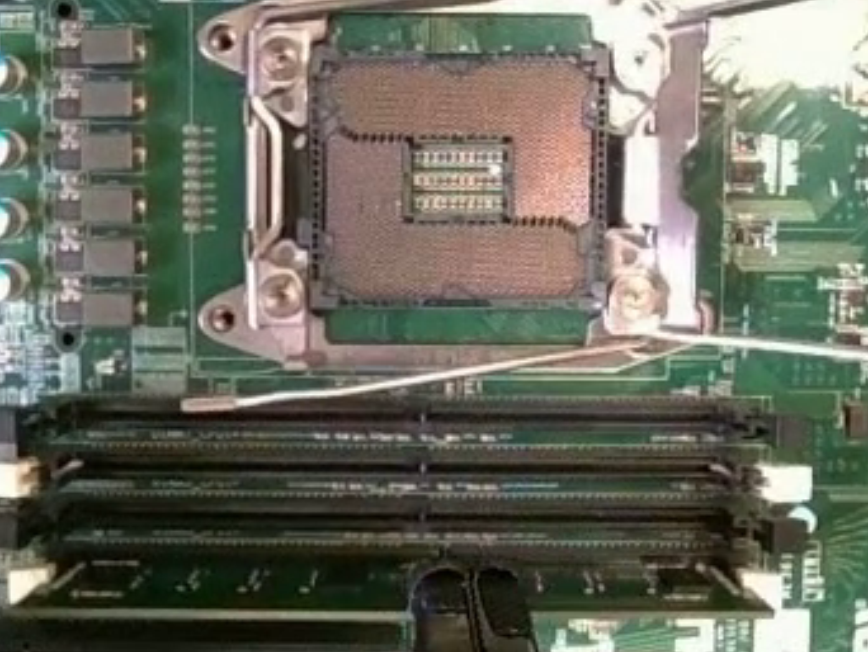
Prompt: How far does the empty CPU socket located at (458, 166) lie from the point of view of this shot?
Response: about 19.9 centimeters

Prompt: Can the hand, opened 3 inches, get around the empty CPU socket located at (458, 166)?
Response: yes

